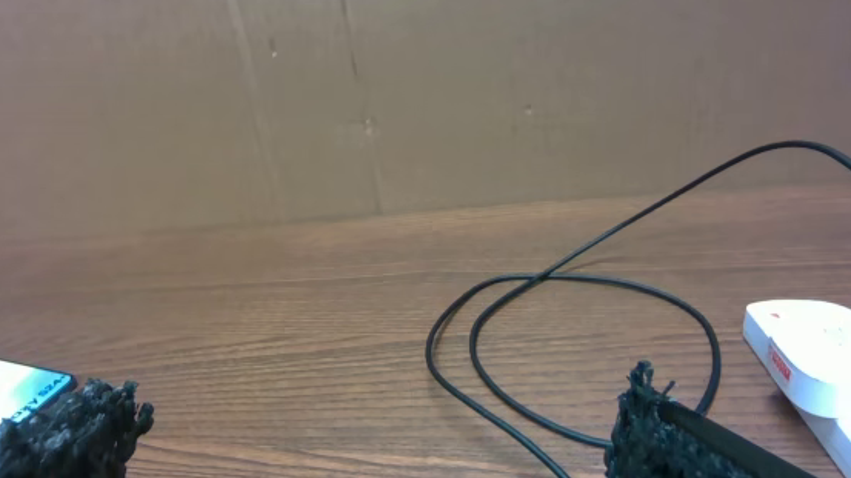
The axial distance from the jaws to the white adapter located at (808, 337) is 0.155 meters.
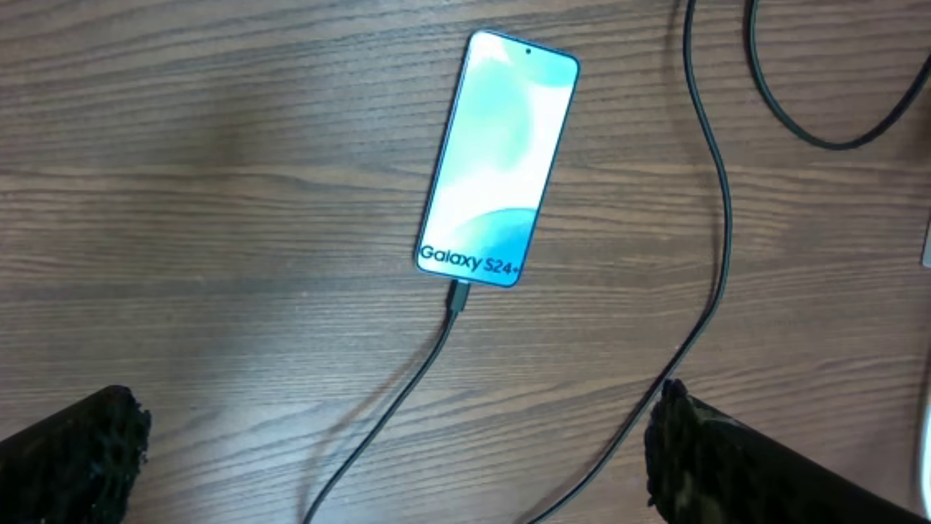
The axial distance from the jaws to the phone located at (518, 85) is 0.275 meters.
